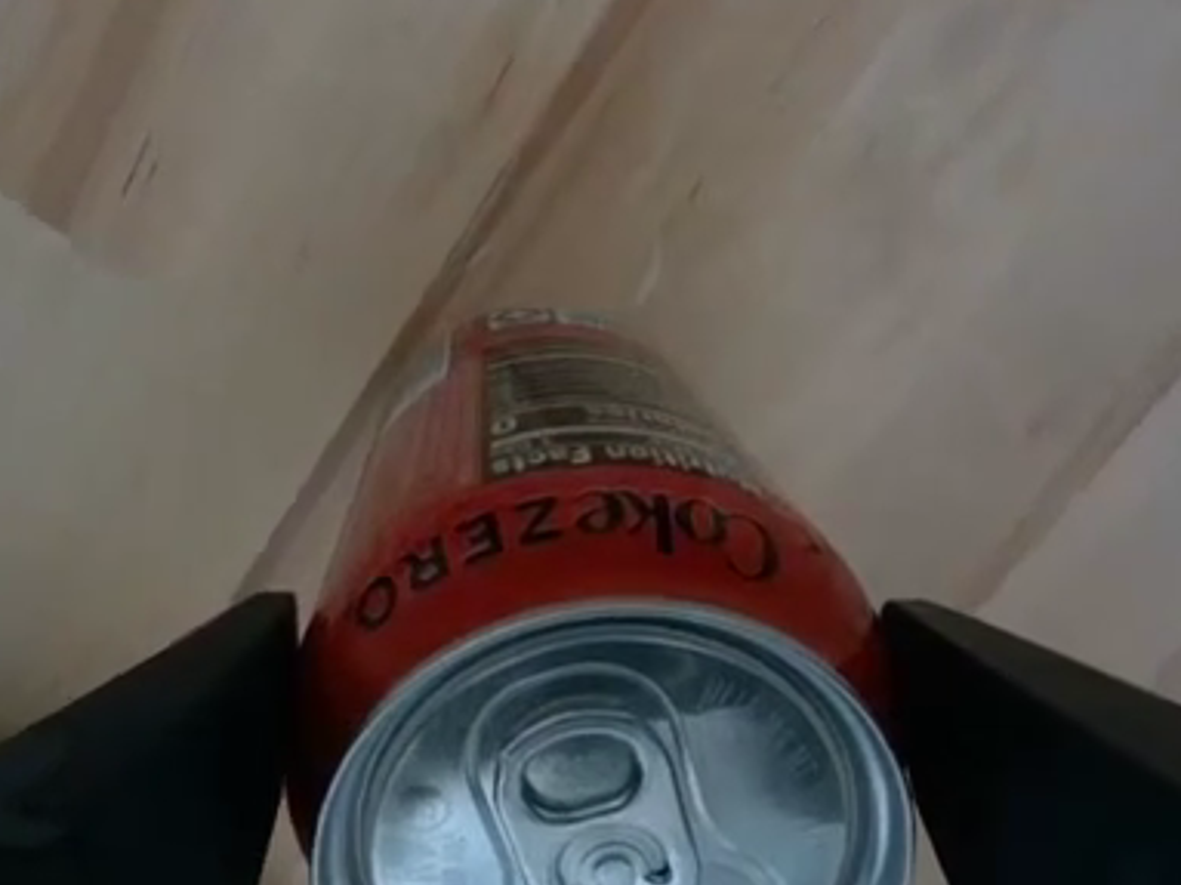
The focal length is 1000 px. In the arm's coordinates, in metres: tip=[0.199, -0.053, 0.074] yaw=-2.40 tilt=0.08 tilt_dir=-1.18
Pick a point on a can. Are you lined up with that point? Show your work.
Can: at (599, 809)
Going straight down, the gripper lands at: (613, 649)
Gap right in the picture ≈ -0.003 m
Gap up in the picture ≈ -0.006 m
Picture right, in the arm's axes = (cos(yaw), sin(yaw)) = (cos(-2.40), sin(-2.40)) = (-0.737, -0.675)
Picture up, in the arm's axes = (-sin(yaw), cos(yaw)) = (0.675, -0.737)
Move = gap right × picture right + gap up × picture up = -0.003 × (-0.737, -0.675) + (-0.006) × (0.675, -0.737) = (-0.002, 0.006) m
New position = tip + move = (0.199, -0.053) + (-0.002, 0.006) = (0.197, -0.047) m
Distance to move = √((-0.002)² + 0.006²) = 0.006 m
Lined up (within 0.02 m)? 0.006 < 0.02, so yes
